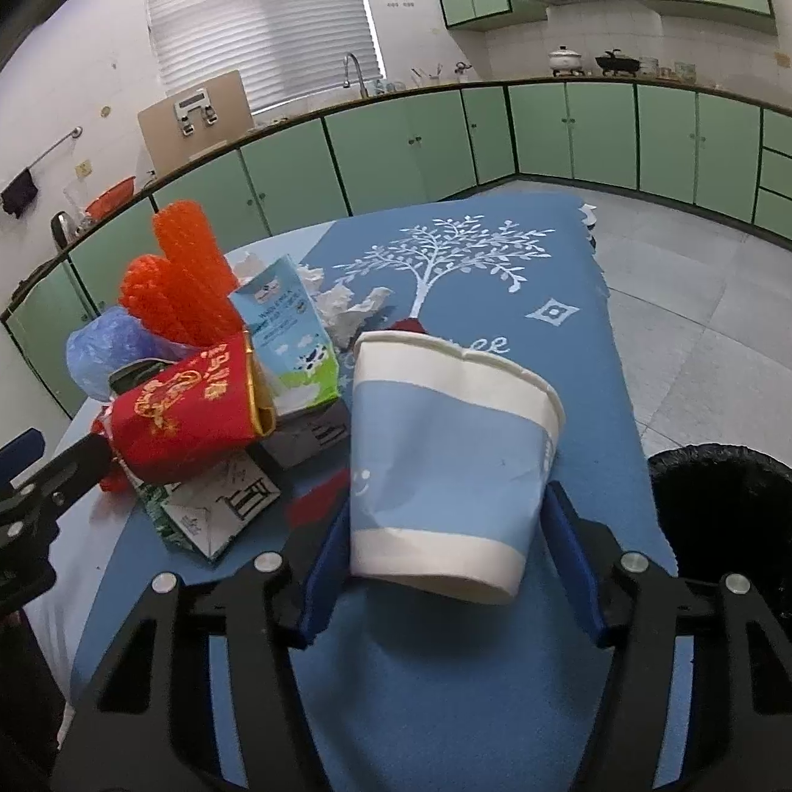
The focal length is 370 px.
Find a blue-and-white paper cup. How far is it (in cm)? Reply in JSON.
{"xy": [451, 463], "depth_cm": 10.1}
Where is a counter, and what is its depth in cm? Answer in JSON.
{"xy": [429, 92], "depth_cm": 156.2}
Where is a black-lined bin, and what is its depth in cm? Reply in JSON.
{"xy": [749, 542], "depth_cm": 34.2}
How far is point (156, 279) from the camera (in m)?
0.156
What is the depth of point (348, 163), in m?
1.526
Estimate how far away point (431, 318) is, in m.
0.248
